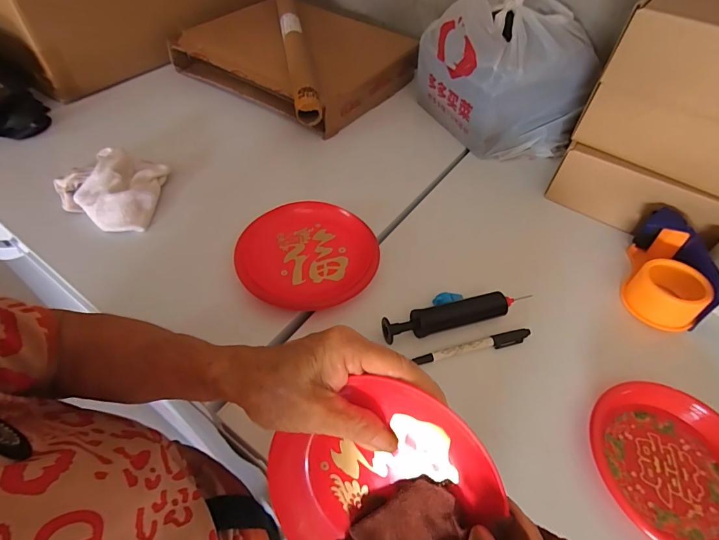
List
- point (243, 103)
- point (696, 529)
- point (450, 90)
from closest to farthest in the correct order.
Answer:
point (696, 529)
point (450, 90)
point (243, 103)

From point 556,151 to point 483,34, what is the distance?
8.79 inches

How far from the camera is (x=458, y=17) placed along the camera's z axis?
0.56 m

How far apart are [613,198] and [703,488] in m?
0.35

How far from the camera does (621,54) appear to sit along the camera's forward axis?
17.81 inches

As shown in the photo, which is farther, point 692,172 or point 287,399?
point 692,172

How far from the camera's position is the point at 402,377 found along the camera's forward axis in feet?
0.75

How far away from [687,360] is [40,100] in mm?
1035

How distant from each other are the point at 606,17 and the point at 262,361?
2.564 feet

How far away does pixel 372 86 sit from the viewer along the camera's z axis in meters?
0.68

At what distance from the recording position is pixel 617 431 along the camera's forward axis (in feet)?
1.20

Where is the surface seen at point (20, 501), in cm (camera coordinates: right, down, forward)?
(-16.3, 11.1, 18.9)

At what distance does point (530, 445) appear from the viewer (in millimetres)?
379

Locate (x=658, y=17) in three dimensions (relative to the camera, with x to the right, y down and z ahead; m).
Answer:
(0.318, -0.268, 0.418)

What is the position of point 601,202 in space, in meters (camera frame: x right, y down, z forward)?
(0.338, -0.095, 0.550)

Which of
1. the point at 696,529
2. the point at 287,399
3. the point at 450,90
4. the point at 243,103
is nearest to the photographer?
the point at 287,399

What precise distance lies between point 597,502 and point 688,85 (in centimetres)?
45.0

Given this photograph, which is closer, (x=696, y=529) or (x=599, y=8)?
(x=696, y=529)

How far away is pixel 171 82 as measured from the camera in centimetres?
75.4

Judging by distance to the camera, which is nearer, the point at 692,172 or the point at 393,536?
the point at 393,536

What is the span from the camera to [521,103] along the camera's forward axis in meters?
0.58

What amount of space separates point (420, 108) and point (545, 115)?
0.770 feet

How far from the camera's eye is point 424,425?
0.24 metres
